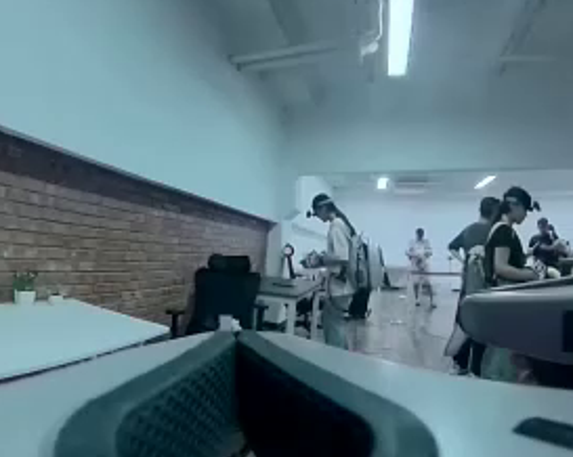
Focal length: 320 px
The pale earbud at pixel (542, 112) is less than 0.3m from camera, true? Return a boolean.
no pale earbud in this image
